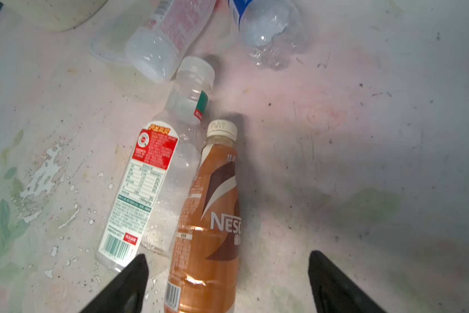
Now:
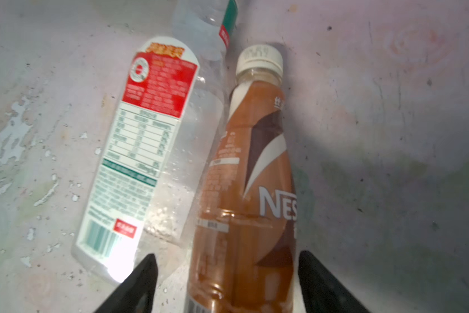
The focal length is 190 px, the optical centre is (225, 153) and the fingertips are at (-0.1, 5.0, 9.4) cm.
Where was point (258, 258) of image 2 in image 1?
[207, 255]
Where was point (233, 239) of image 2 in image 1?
[194, 243]
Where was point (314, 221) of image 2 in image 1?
[260, 236]
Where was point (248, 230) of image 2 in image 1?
[202, 237]
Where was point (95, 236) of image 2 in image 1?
[111, 244]
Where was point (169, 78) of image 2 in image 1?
[161, 146]
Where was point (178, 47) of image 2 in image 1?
[166, 128]
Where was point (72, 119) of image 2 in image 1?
[93, 162]
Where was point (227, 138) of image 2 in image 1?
[196, 181]
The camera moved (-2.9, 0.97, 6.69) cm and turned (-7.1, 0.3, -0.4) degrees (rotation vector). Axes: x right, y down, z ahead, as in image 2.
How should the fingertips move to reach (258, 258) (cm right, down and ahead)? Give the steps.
In image 1: (207, 255)
Lens distortion: small
Without the rotation = (207, 255) rotated by (7.1, -0.3, 0.4) degrees = (206, 226)
Shift in x = 206 − 258 = -52 px
Pixels from centre = 206 − 225 = -19 px
Depth = (focal length × move right − pixels from centre × move ahead) / shift = (190 × (-2.9) − (-19) × 6.69) / (-52) = (-551 − (-127.11)) / (-52) = -423.89 / (-52) = 8.2 cm
Right of the camera ≈ 1.4 cm
Down from the camera ≈ 4.2 cm
From the fingertips = (right, down, depth) − fingertips = (1.4, 4.2, 8.2) − (-0.1, 5.0, 9.4) = (1.5, -0.8, -1.2) cm
If I closed now, would that point be between the fingertips? maybe
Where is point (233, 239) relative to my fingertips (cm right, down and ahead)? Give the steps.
In image 1: (194, 243)
Lens distortion: small
Without the rotation = (194, 243) rotated by (7.1, -0.3, 0.4) degrees = (194, 215)
Shift in x = 194 − 233 = -39 px
Pixels from centre = 194 − 225 = -31 px
Depth = (focal length × move right − pixels from centre × move ahead) / shift = (190 × (-2.9) − (-31) × 6.69) / (-39) = (-551 − (-207.39)) / (-39) = -343.61 / (-39) = 8.8 cm
Right of the camera ≈ 0.3 cm
Down from the camera ≈ 3.7 cm
From the fingertips = (right, down, depth) − fingertips = (0.3, 3.7, 8.8) − (-0.1, 5.0, 9.4) = (0.4, -1.3, -0.6) cm
If I closed now, would that point be between the fingertips? maybe
